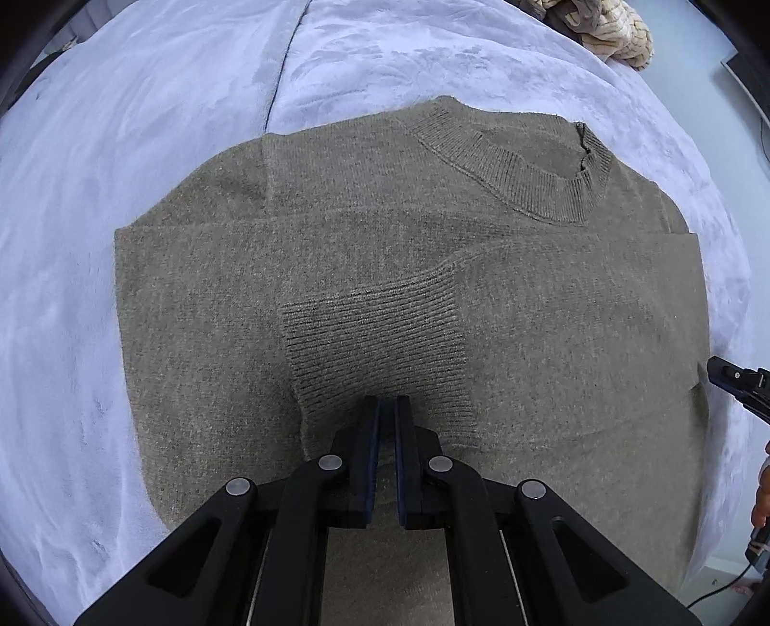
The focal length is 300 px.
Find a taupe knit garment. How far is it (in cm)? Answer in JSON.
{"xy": [471, 261], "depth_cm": 13.6}
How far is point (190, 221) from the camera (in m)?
0.121
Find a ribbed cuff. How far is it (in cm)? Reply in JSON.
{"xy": [394, 337], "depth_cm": 12.4}
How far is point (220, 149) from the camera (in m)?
0.131
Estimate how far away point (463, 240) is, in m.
0.136
